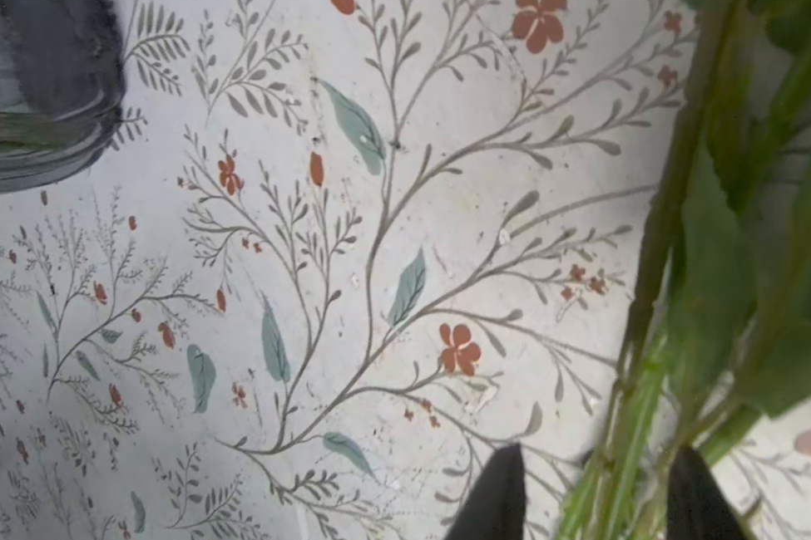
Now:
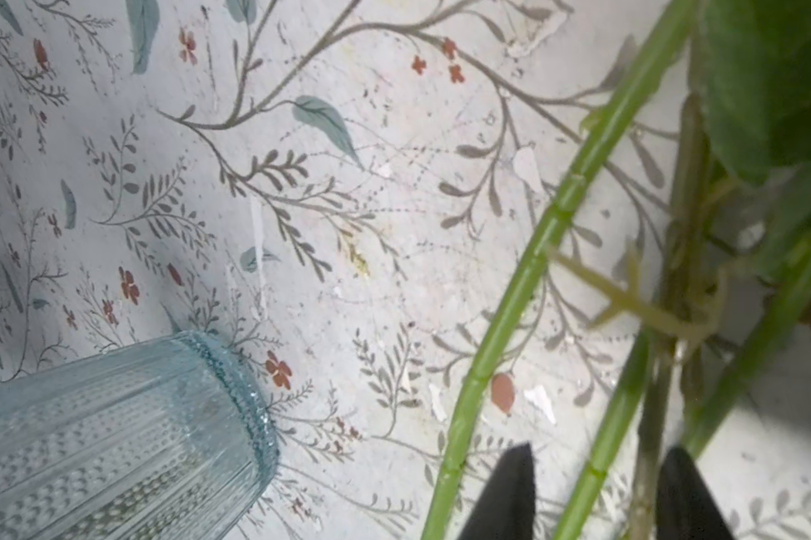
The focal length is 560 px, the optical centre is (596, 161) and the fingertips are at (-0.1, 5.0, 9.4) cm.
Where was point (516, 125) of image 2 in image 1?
[479, 455]
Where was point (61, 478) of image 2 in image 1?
out of view
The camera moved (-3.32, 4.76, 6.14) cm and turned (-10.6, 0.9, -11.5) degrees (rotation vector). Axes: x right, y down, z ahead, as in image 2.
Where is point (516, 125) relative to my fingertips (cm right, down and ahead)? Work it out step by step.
Same point in image 1: (479, 455)
Lens distortion: small, but non-square pixels can throw off triangulation
Depth by eye: about 11.2 cm
Right of the camera = (x - centre x) * depth / focal length = (516 - 596) * 11.2 / 560 = -1.6 cm
Down from the camera = (y - centre y) * depth / focal length = (125 - 161) * 11.2 / 560 = -0.7 cm
From the fingertips = (right, down, depth) - fingertips = (-1.6, -0.7, 11.2) - (-0.1, 5.0, 9.4) = (-1.5, -5.7, 1.8) cm
Between the fingers? no
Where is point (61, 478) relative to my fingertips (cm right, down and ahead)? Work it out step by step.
Same point in image 1: out of view, so can't triangulate
Depth by eye: about 15.2 cm
Right of the camera: about -14.6 cm
Down from the camera: about 8.1 cm
From the fingertips = (right, down, depth) - fingertips = (-14.6, 8.1, 15.2) - (-0.1, 5.0, 9.4) = (-14.5, 3.1, 5.8) cm
Between the fingers? no
